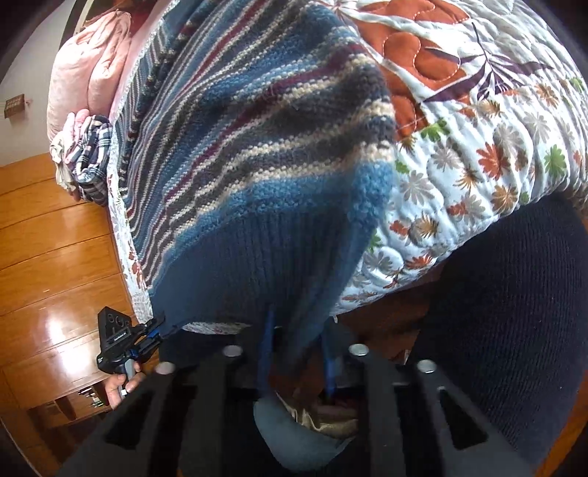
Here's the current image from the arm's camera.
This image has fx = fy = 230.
- ribbed hem pixel: column 257, row 264
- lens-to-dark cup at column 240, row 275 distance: dark cup not found
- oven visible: no
